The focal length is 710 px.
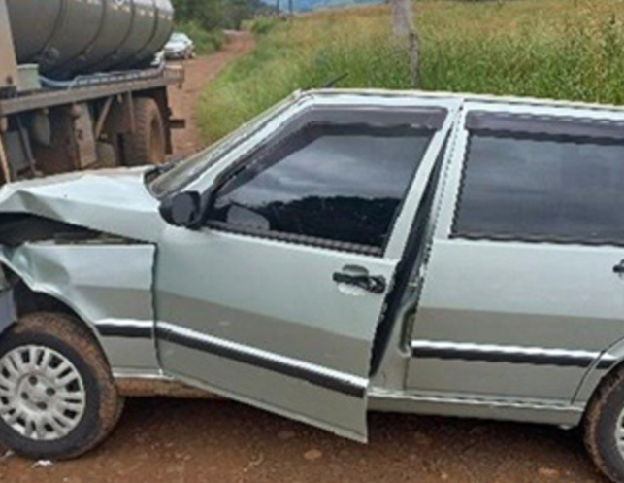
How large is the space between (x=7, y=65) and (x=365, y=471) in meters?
4.27

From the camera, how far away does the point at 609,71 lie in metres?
6.76

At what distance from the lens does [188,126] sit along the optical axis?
14451 mm

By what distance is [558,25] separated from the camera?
856cm

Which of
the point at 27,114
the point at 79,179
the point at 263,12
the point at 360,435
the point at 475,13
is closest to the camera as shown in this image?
the point at 360,435

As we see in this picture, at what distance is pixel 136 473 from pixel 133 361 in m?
0.49

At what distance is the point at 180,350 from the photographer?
10.2 ft

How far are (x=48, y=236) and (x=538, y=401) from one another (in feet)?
7.44

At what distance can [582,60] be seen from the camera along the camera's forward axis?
7.09 meters

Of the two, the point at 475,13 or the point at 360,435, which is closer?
the point at 360,435

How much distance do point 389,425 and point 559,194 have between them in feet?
4.60

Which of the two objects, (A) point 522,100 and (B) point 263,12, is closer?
(A) point 522,100

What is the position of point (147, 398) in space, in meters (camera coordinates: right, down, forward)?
(-0.85, 0.82, 3.71)

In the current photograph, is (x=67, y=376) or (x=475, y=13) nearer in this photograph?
(x=67, y=376)

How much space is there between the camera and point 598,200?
288 cm

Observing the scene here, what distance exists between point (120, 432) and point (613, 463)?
226 centimetres

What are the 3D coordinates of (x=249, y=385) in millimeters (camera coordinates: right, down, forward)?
(-264, 615, 3039)

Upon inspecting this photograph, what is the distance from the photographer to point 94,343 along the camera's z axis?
10.4ft

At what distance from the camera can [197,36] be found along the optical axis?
41.5 m

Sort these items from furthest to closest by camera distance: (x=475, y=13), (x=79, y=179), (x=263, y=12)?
(x=263, y=12), (x=475, y=13), (x=79, y=179)

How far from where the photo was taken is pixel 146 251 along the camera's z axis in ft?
10.0

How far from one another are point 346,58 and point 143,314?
8.94 meters

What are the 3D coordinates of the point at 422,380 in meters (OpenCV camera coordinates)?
(0.47, 0.59, 2.97)
